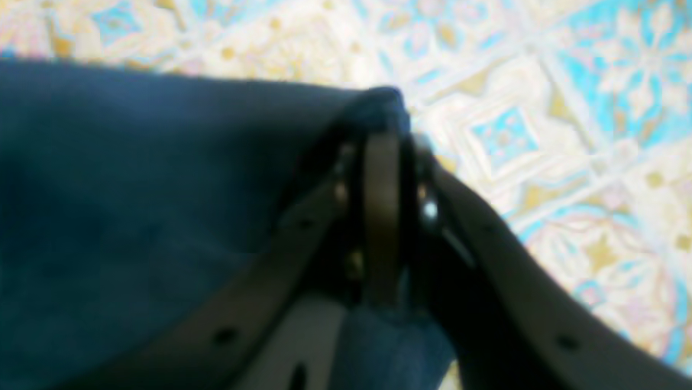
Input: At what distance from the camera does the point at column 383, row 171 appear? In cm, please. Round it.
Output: Somewhere near 10 cm.
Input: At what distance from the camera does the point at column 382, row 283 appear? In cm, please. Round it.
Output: Somewhere near 10 cm.
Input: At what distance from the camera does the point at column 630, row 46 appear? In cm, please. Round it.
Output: Somewhere near 21 cm.
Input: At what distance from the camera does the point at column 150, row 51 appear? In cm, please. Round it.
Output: Somewhere near 26 cm.
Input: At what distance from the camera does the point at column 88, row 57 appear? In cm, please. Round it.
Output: Somewhere near 27 cm.
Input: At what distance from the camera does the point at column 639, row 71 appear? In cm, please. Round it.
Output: Somewhere near 20 cm.
